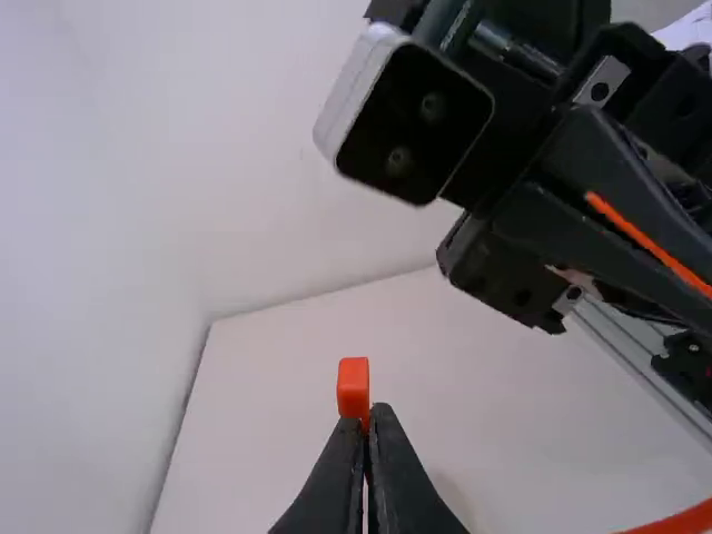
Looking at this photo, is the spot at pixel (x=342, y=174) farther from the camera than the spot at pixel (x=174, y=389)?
Nope.
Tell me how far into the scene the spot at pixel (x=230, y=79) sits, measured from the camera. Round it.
76 centimetres.
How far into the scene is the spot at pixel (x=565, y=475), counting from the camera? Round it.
50 centimetres.
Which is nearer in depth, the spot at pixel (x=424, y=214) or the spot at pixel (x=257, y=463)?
The spot at pixel (x=257, y=463).
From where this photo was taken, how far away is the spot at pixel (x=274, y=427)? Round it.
66 centimetres.
